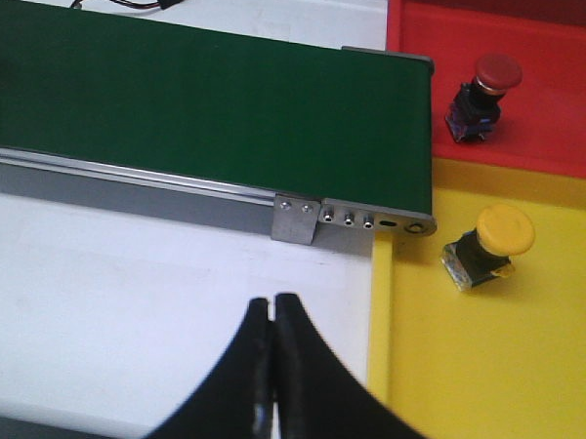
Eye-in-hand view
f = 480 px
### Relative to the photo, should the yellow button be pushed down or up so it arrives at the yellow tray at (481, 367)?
down

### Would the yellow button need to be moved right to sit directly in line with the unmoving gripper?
nope

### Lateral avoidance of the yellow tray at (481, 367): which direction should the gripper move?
left

